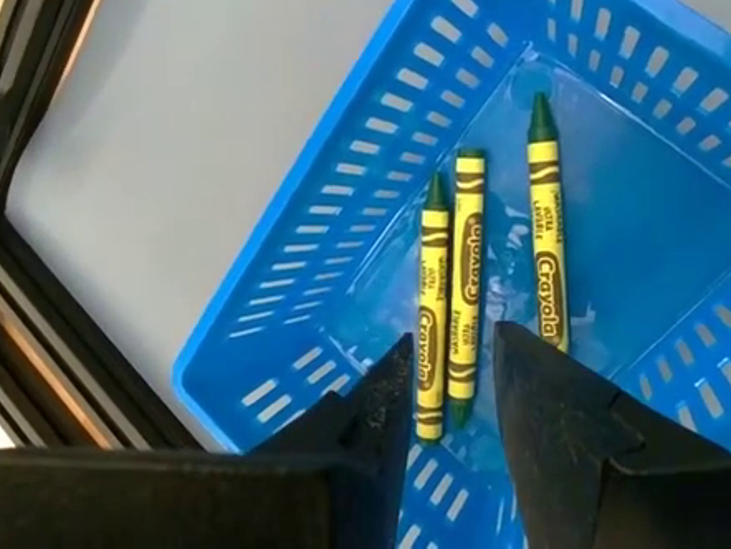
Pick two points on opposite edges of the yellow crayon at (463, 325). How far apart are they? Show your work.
Real size ≈ 9.0 cm
Opposite edges: (459, 425), (471, 149)
Size in the image = √((471 - 459)² + (425 - 149)²) = 276 px
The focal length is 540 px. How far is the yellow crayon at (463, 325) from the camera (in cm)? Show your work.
Depth = focal length · real size / size in the image = 540 · 9.0 / 276 = 17.6 cm
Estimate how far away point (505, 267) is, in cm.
16.8
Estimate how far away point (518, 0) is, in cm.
13.0
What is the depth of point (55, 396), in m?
0.263
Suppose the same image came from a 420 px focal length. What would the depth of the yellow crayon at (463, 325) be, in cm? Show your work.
Depth = focal length · real size / size in the image = 420 · 9.0 / 276 = 13.7 cm
